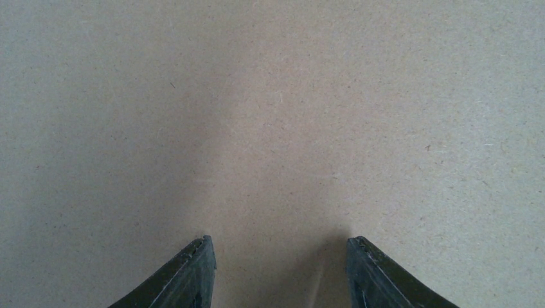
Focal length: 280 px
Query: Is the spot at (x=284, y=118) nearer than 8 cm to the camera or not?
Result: No.
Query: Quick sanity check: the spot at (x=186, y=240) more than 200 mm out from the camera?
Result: No.
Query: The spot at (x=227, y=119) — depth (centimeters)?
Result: 11.4 cm.
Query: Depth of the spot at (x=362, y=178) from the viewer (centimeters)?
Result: 10.8 cm.
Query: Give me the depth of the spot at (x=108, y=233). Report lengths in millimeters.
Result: 112 mm.
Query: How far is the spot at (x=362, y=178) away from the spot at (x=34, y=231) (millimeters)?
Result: 135 mm.
